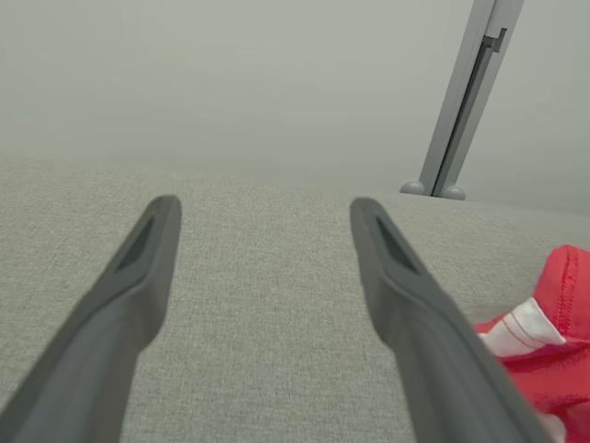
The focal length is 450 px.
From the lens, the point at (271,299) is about 11 inches away.
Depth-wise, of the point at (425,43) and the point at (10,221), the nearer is the point at (10,221).
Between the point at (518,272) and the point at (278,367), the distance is 8 inches.
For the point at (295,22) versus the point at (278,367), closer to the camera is the point at (278,367).
